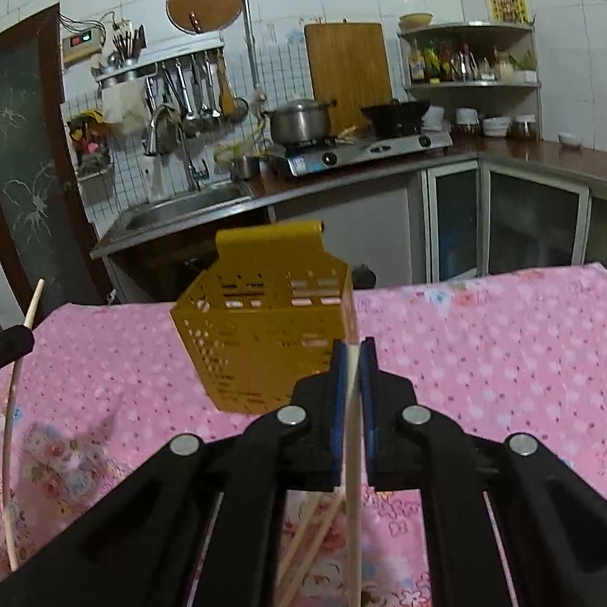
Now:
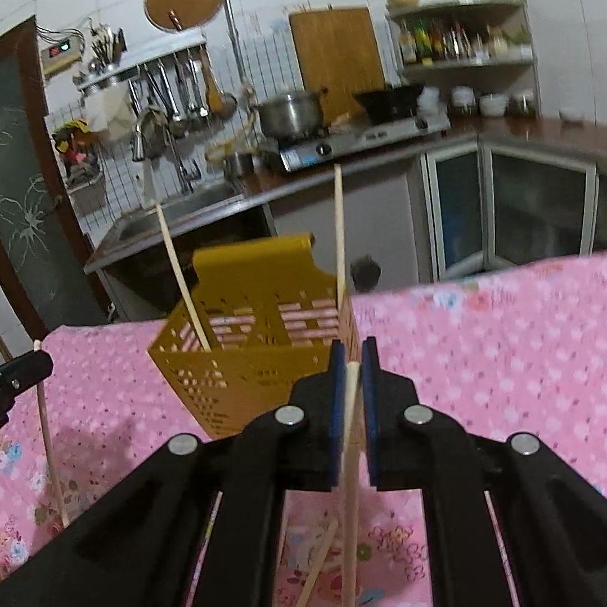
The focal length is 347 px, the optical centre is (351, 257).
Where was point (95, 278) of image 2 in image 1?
[100, 264]
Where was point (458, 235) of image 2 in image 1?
[453, 250]
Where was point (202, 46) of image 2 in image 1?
[219, 49]
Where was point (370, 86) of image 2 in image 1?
[377, 100]
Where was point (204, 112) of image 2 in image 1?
[216, 113]
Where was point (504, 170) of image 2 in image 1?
[502, 189]
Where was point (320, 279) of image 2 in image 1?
[327, 260]
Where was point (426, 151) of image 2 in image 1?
[427, 166]
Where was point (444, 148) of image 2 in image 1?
[444, 164]
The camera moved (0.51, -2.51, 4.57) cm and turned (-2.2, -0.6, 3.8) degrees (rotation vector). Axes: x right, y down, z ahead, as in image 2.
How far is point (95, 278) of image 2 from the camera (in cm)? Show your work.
In image 1: (100, 264)
Lens distortion: too large to triangulate
Depth ≈ 136.6 cm
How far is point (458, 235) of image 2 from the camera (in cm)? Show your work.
In image 1: (453, 250)
Lens distortion: small
Without the rotation = (453, 250) rotated by (2.2, 0.6, -3.8) degrees = (456, 230)
Parallax in y = 230 - 235 = -5 px, too small to triangulate
Depth ≈ 147.4 cm
